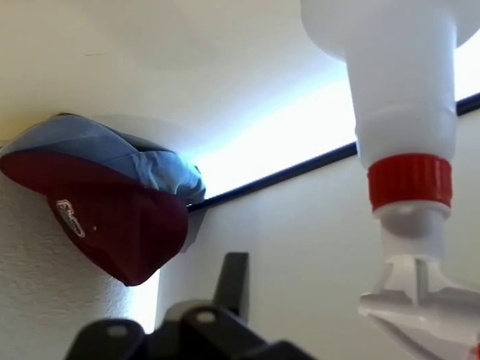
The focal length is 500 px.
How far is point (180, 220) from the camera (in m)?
0.735
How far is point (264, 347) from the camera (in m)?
0.097
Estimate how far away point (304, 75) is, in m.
0.549
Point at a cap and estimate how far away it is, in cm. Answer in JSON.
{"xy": [69, 158], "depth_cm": 61.9}
